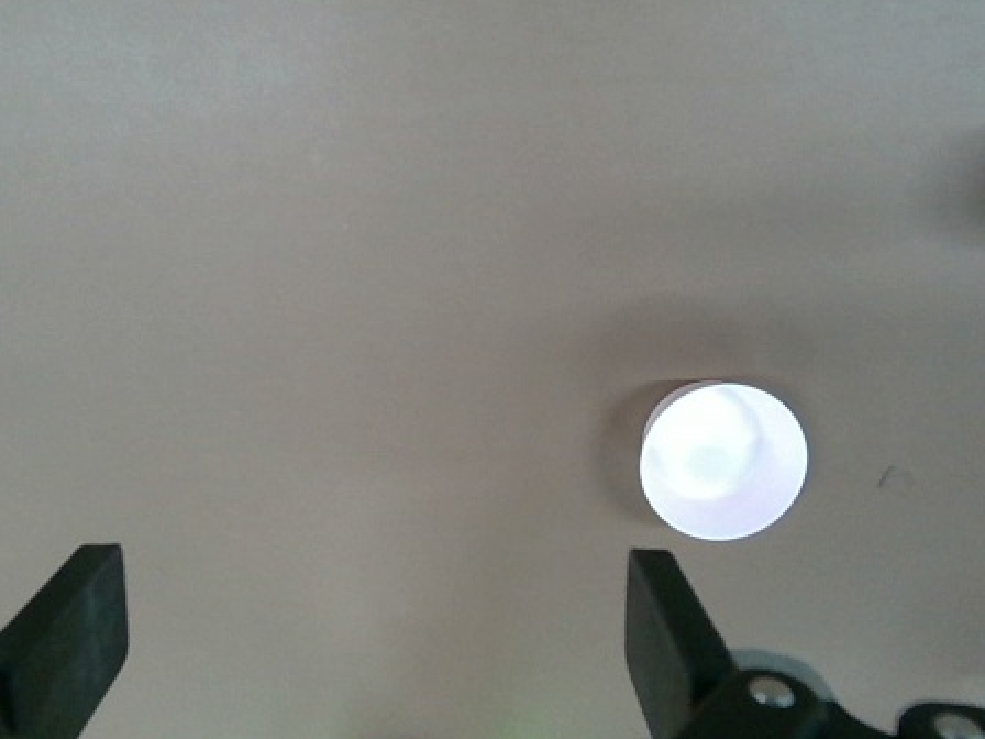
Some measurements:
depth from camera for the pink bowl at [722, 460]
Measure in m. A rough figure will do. 0.64 m
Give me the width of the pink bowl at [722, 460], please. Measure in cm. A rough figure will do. 12 cm
